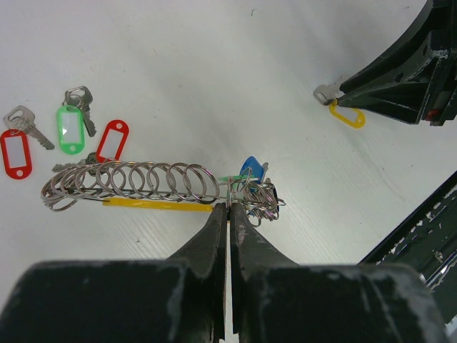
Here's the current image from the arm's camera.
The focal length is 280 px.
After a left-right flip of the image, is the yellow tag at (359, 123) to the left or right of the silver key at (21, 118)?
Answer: Left.
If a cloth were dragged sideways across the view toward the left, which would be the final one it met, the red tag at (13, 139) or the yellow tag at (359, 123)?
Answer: The red tag.
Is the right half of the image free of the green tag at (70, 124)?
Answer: Yes.
